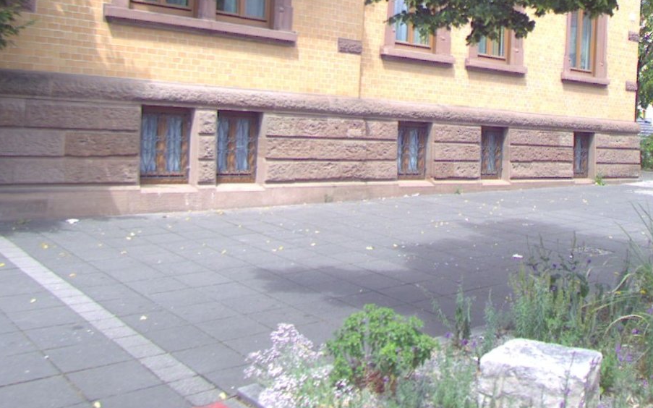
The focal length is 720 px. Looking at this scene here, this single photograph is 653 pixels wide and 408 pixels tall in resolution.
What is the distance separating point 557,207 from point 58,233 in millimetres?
6943

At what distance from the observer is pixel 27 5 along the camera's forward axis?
8000 mm

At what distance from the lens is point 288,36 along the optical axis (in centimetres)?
983

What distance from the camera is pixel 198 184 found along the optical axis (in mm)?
9323

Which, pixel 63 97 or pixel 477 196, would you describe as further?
pixel 477 196

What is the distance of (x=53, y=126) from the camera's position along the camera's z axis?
8271mm

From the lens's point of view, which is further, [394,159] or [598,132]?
[598,132]

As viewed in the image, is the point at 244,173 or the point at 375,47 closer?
the point at 244,173

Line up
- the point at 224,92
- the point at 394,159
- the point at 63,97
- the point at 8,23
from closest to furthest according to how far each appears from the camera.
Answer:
the point at 8,23 → the point at 63,97 → the point at 224,92 → the point at 394,159

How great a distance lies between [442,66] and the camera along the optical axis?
1187 cm

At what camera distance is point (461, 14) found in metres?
4.12

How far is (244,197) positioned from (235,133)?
2.86ft

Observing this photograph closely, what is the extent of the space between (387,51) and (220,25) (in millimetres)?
2957

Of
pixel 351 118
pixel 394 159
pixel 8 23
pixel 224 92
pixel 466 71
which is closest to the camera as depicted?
pixel 8 23

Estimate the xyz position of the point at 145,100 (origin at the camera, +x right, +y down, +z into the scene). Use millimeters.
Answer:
(-2186, -1220, 8827)

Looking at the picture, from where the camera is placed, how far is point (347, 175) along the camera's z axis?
35.0 feet

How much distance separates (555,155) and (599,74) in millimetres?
2114

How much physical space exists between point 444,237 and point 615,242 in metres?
2.00

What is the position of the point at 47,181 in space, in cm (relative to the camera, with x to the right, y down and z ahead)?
(-310, -25, 828)

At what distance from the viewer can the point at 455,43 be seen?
39.4 ft

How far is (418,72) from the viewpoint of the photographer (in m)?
11.6

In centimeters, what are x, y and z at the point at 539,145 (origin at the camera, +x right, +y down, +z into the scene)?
(406, -107, 1340)

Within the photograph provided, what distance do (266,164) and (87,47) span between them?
2.71m
